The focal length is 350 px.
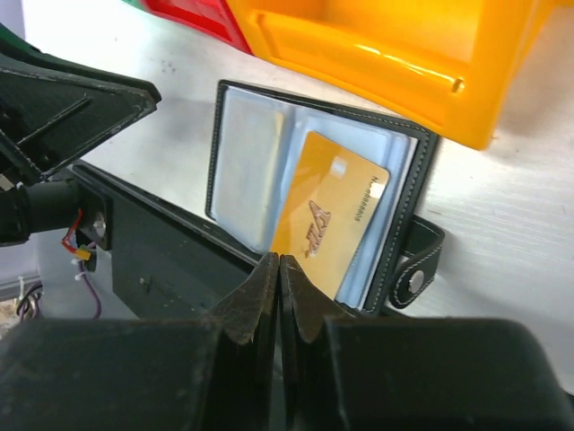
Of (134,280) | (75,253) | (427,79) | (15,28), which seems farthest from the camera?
(15,28)

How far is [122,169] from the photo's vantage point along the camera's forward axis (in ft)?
1.257

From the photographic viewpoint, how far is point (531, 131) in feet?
0.434

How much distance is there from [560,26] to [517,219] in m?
0.070

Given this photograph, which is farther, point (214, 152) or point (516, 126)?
point (214, 152)

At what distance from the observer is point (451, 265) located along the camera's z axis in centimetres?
16.0

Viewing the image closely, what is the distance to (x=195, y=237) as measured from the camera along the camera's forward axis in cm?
31.0

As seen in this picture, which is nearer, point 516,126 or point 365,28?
point 516,126

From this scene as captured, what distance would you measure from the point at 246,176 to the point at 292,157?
0.043 metres

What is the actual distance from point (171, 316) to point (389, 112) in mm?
286

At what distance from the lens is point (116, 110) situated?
0.215m

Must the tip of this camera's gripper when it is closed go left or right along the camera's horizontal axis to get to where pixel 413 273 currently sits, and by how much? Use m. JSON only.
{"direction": "right", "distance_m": 0.055}

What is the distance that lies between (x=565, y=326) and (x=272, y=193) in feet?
0.511

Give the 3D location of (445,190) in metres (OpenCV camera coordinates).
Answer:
(0.071, -0.010, 0.157)

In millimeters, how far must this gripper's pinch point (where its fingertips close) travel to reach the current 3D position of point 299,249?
61

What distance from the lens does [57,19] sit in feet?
1.483

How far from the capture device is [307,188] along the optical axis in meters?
0.198

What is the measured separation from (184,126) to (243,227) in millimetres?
108

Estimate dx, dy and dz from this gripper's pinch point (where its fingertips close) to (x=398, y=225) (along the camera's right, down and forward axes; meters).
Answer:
(0.057, -0.013, 0.020)

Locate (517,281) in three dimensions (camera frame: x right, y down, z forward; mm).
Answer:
(95, 27, 143)

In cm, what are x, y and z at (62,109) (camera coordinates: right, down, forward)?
(-13.3, -6.3, 20.8)

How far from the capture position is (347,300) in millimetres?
191

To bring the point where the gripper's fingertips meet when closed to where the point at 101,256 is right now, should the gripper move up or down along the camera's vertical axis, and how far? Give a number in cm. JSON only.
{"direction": "down", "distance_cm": 3.6}

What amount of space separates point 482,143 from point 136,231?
0.349m

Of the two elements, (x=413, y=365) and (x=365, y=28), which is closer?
(x=413, y=365)

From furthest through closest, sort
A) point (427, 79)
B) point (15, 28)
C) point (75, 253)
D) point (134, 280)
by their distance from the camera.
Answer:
point (15, 28) > point (75, 253) > point (134, 280) > point (427, 79)

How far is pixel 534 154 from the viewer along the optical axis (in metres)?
0.133
